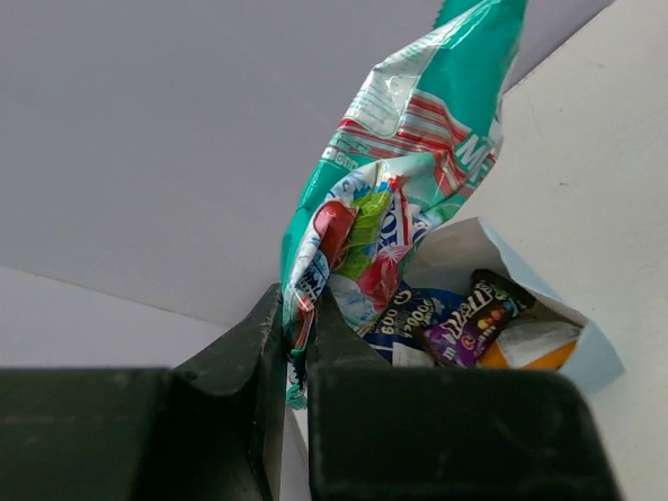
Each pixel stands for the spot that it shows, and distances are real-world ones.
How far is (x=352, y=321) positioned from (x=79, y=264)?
0.543m

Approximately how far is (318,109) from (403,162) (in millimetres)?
458

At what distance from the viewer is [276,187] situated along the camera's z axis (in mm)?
631

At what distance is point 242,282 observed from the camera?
74.1cm

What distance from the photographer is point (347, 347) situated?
0.303 ft

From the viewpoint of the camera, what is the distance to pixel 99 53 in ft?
1.380

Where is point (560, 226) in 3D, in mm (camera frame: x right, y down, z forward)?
(282, -30, 558)

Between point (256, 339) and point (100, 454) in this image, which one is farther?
point (256, 339)

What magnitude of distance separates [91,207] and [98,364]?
0.194m

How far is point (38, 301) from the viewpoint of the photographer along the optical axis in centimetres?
52.9

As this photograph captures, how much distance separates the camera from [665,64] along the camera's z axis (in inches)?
21.60

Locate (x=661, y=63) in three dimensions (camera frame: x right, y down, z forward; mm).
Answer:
(403, -230, 552)

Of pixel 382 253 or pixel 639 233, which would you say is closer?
pixel 382 253

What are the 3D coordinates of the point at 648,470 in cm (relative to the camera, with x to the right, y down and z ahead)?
(30.5, 21.3, 43.8)

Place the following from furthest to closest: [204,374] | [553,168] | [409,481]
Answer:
1. [553,168]
2. [204,374]
3. [409,481]

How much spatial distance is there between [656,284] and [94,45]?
2.057ft

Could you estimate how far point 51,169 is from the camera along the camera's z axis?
47.5cm

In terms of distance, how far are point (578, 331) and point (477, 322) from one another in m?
0.080

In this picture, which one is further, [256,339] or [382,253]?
[382,253]

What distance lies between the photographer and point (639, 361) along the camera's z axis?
0.468 m

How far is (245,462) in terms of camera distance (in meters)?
0.062

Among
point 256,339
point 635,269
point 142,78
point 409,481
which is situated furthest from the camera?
point 635,269

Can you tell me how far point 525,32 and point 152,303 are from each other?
2.194 feet
